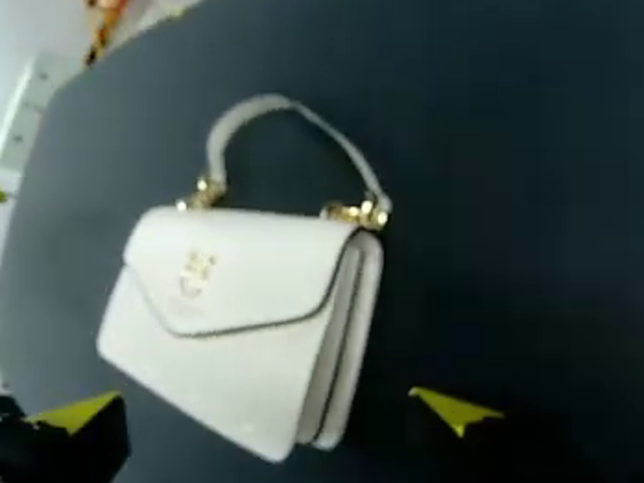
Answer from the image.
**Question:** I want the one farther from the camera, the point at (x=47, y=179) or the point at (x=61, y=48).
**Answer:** point at (x=61, y=48)

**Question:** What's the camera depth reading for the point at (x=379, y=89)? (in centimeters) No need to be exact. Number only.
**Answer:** 27

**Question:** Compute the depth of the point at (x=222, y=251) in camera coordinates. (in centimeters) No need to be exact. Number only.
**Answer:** 23

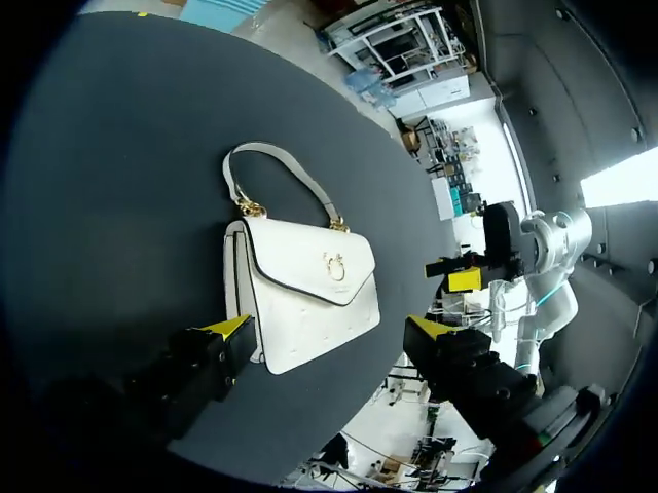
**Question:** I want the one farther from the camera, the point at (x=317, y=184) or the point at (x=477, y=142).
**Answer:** point at (x=477, y=142)

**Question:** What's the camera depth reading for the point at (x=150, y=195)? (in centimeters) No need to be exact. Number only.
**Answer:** 14

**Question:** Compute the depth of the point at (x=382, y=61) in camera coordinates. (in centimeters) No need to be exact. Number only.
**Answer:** 257

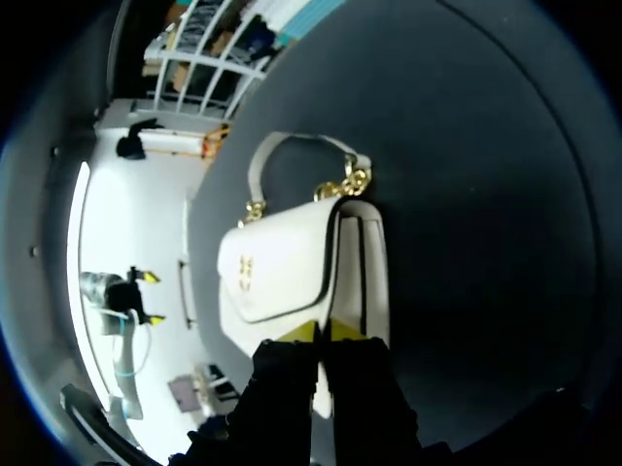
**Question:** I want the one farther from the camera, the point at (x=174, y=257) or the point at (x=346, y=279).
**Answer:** point at (x=174, y=257)

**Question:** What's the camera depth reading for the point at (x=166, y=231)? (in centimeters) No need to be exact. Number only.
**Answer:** 218

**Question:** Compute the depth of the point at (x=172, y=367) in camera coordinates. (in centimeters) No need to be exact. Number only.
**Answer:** 183

